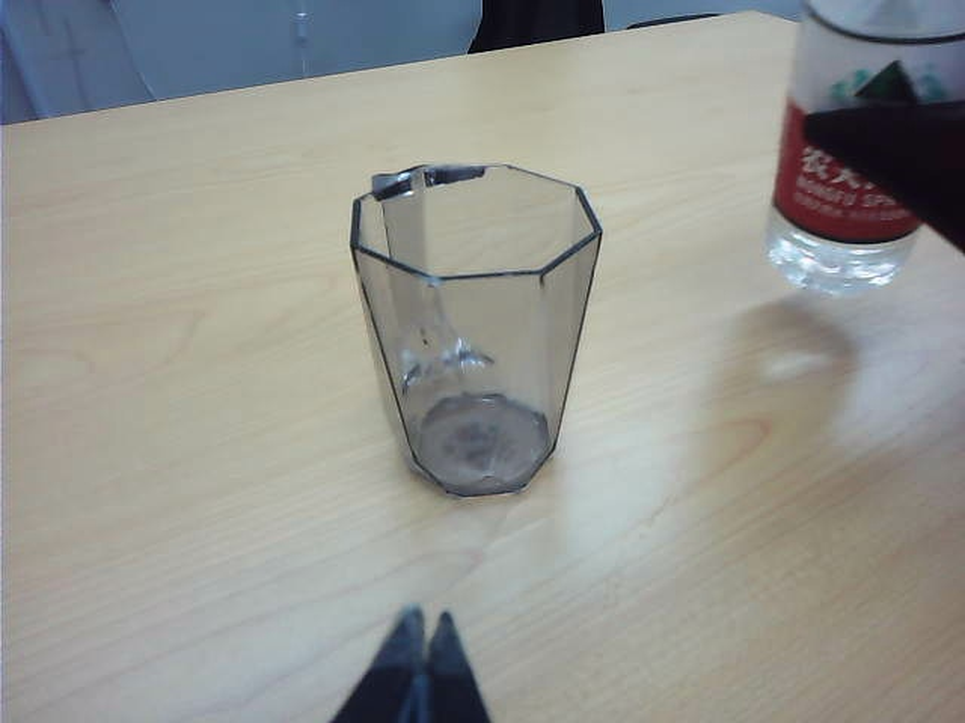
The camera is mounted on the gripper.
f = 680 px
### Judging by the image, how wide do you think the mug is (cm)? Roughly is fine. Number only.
7

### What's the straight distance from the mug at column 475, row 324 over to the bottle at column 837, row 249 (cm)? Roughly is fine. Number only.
18

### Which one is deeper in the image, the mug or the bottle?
bottle

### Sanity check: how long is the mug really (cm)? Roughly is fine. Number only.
12

